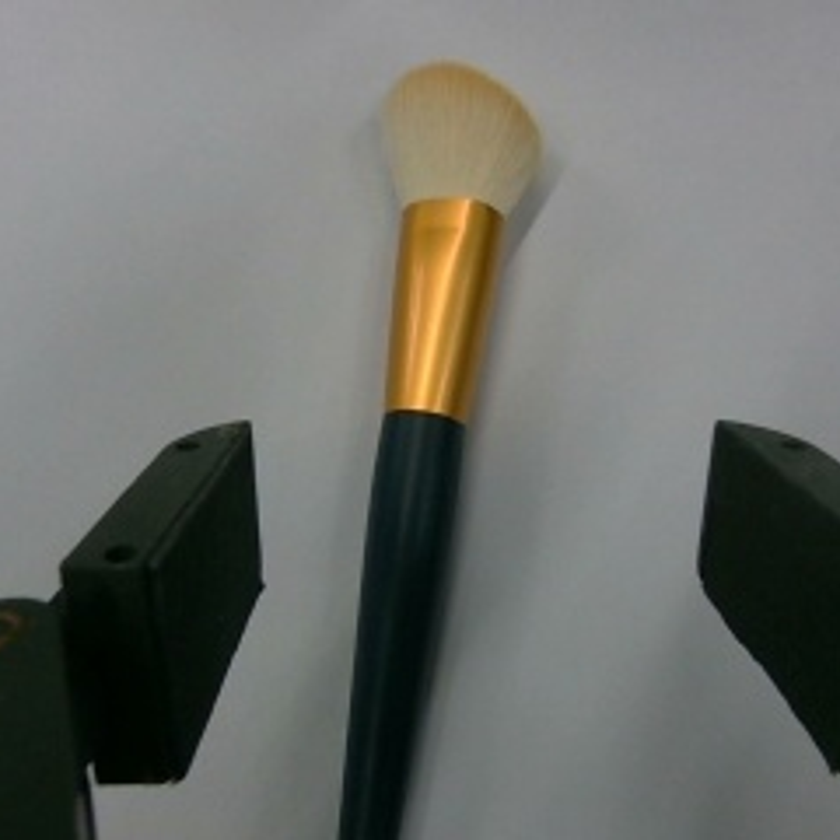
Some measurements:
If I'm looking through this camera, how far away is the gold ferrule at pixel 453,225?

0.159 m from the camera.

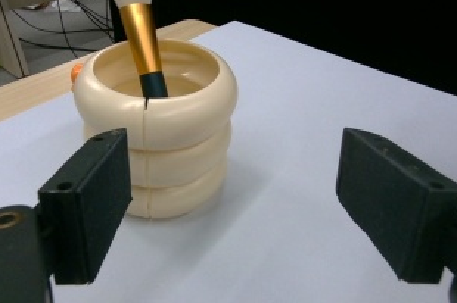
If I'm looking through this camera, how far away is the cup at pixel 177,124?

0.175 m from the camera.

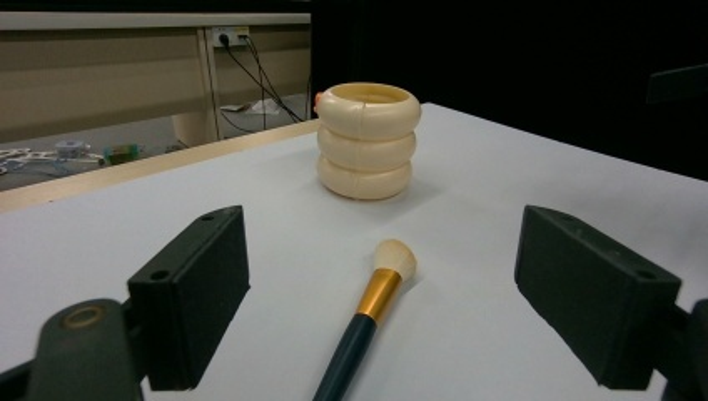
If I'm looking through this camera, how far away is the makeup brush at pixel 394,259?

0.267 m from the camera.

